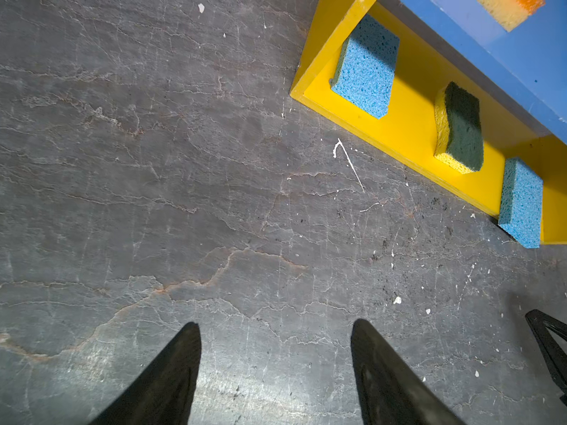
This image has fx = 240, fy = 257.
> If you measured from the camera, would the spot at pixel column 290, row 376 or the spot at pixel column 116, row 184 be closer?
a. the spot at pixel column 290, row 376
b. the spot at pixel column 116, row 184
b
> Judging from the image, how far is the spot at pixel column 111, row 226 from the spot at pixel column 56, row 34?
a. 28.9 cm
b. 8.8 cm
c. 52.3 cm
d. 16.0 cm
d
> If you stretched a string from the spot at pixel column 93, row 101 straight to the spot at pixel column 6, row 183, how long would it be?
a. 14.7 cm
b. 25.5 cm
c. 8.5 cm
c
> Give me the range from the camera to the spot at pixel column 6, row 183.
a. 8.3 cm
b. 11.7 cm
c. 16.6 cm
c
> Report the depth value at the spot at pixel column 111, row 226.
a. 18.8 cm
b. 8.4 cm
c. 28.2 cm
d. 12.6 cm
a
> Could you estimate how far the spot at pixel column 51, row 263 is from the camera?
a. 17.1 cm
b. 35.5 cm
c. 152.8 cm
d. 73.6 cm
a
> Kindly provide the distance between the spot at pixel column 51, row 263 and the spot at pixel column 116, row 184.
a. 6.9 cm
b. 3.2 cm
a
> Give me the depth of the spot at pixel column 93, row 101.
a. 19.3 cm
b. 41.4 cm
a
